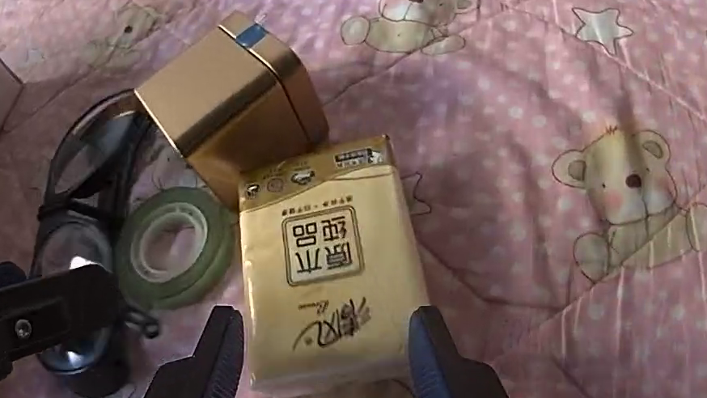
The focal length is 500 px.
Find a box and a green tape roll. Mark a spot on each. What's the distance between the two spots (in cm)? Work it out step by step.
Box: pixel (239, 105), depth ≈ 16.1 cm
Green tape roll: pixel (149, 284), depth ≈ 17.7 cm
Gap across the image ≈ 7.3 cm
Depth gap = 17.7 − 16.1 = 1.6 cm
Total distance = √(gap across the image² + depth gap²) = √(7.3² + 1.6²) = 7.5 cm
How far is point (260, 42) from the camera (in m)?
0.170
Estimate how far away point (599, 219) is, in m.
0.150
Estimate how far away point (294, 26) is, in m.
0.239
